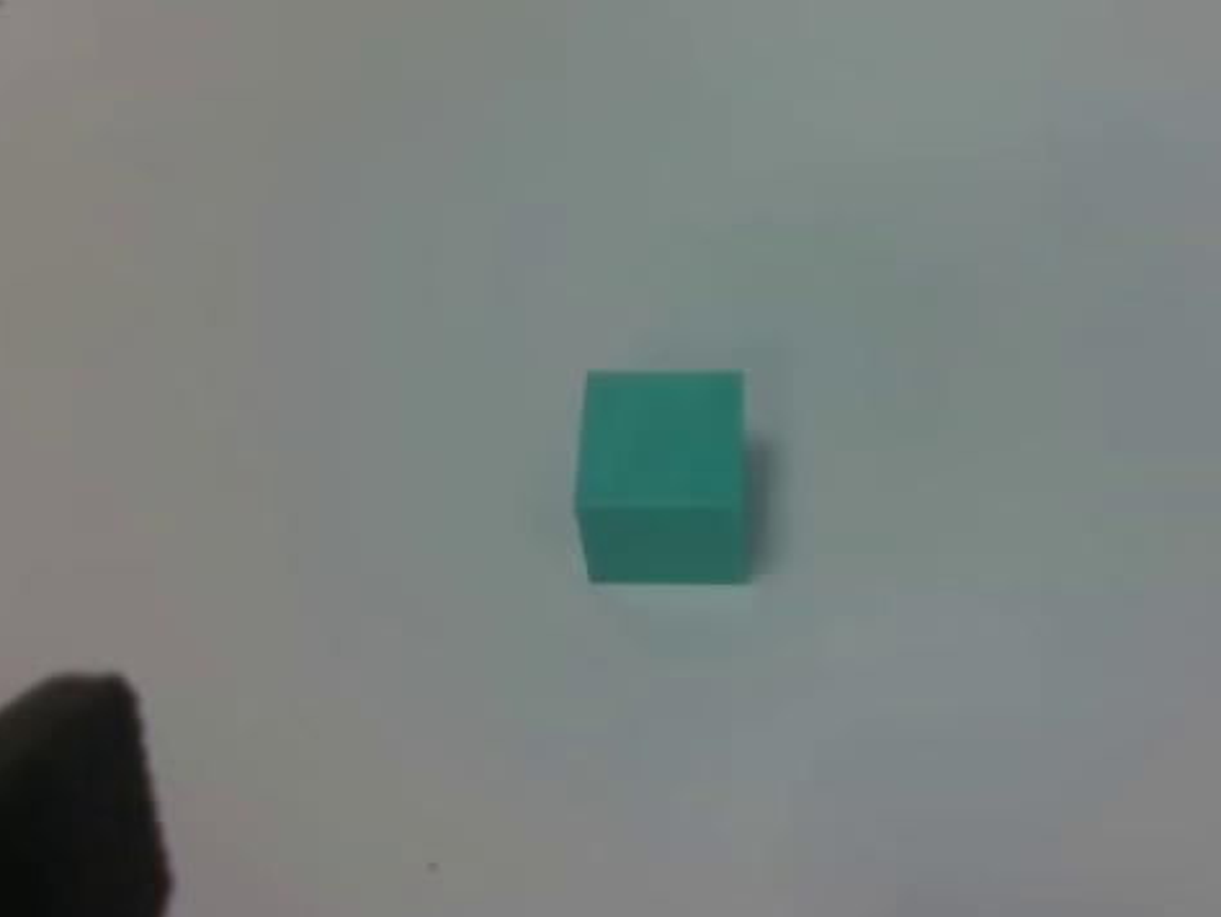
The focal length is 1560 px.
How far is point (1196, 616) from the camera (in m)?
0.391
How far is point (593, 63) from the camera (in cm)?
51.8
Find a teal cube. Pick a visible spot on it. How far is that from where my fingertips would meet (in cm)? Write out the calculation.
Where the fingertips would meet: at (769, 720), depth ≈ 12.0 cm
Teal cube: at (660, 462), depth ≈ 38.0 cm
Ahead = object depth - fingertip depth = 38.0 - 12.0 = 26.0 cm
Right of the fingertips ≈ -2.1 cm
Down from the fingertips ≈ 0.2 cm
Total distance = √(ahead² + right² + down²) = √(26.0² + (-2.1)² + 0.2²) = 26.1 cm
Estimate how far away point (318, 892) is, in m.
0.347
